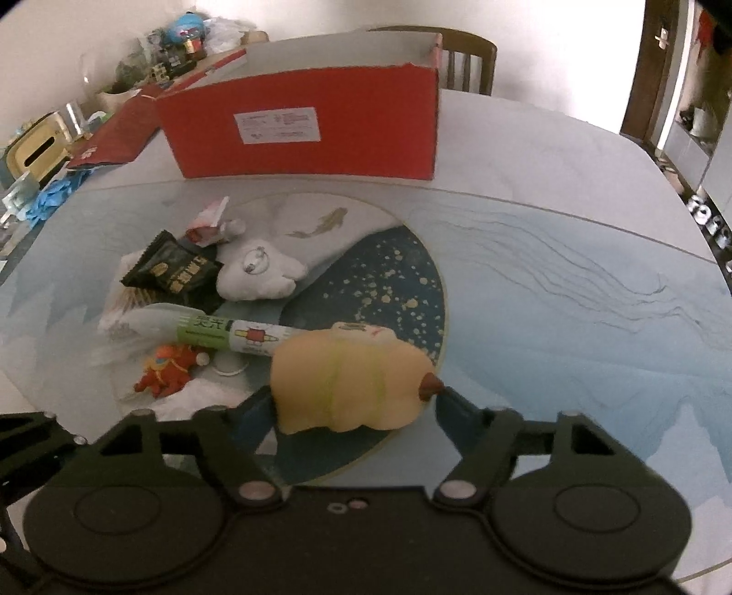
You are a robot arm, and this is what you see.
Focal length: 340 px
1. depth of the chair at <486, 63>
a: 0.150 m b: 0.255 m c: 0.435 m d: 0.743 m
d
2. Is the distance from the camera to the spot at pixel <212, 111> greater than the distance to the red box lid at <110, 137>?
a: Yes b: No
b
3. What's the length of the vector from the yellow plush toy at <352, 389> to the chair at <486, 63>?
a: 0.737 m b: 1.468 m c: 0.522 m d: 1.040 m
d
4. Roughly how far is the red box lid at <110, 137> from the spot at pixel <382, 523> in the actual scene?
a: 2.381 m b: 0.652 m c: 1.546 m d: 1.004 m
b
